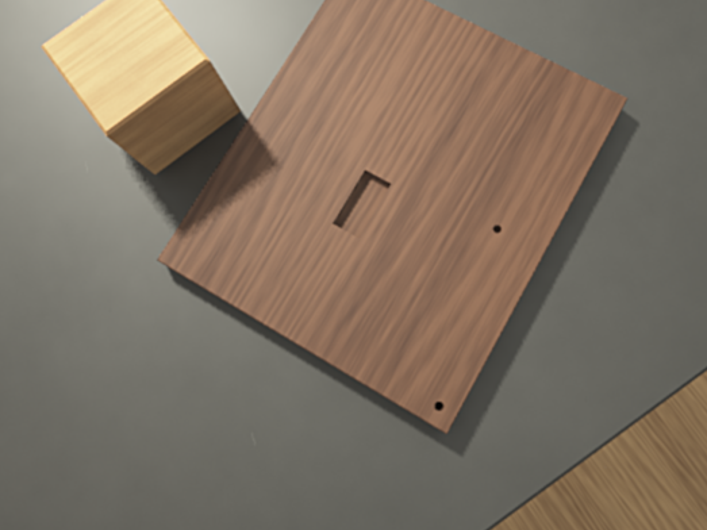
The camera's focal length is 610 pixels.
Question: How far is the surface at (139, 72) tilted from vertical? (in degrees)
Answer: around 90°

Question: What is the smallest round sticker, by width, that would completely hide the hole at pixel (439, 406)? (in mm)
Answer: around 4 millimeters

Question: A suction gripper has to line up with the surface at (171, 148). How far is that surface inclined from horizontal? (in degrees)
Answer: around 90°

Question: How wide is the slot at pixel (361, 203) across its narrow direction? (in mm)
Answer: around 15 millimeters

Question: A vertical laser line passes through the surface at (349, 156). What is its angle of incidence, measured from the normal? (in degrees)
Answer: around 0°

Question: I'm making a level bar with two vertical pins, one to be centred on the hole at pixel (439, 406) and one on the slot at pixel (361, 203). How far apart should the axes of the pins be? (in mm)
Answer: around 105 millimeters

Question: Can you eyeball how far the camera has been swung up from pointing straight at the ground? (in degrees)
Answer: around 11°

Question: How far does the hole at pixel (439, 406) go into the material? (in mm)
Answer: around 9 millimeters

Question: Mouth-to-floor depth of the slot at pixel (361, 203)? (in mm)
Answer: around 5 millimeters

